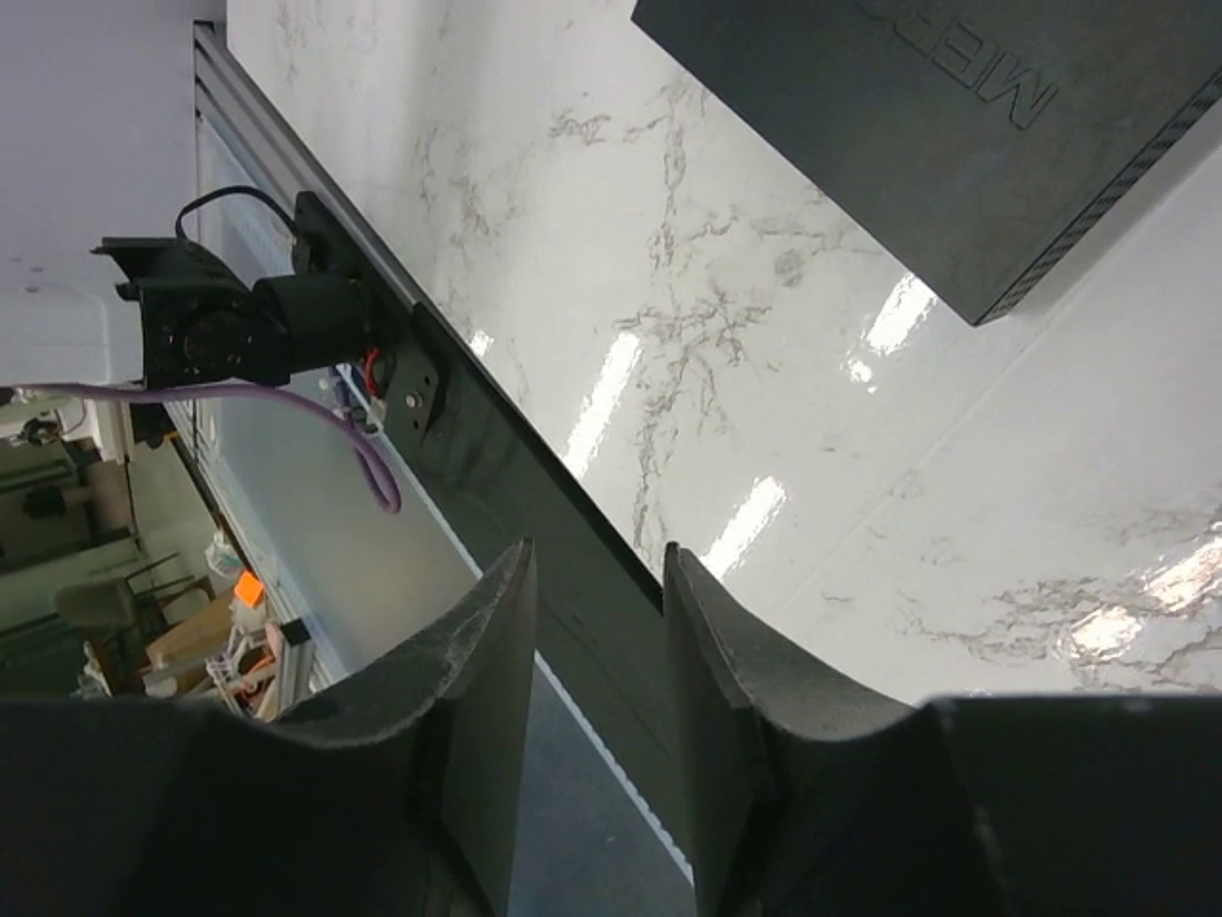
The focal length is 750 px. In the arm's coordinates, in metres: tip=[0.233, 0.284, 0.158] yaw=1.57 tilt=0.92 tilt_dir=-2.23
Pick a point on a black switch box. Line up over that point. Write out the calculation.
Black switch box: at (974, 128)
Spot straight below the gripper: (927, 412)
Offset right in the image ~ 0.013 m
Offset up in the image ~ 0.084 m
Image right, in the arm's axes = (cos(yaw), sin(yaw)) = (cos(1.57), sin(1.57)) = (0.001, 1.000)
Image up, in the arm's axes = (-sin(yaw), cos(yaw)) = (-1.000, 0.001)
Move = offset right * image right + offset up * image up = 0.013 * (0.001, 1.000) + 0.084 * (-1.000, 0.001) = (-0.084, 0.013) m
Target = tip + move = (0.233, 0.284) + (-0.084, 0.013) = (0.149, 0.297) m
Distance to move = sqrt((-0.084)**2 + 0.013**2) = 0.085 m
Already lined up (within 0.02 m)? 0.085 >= 0.02, so no
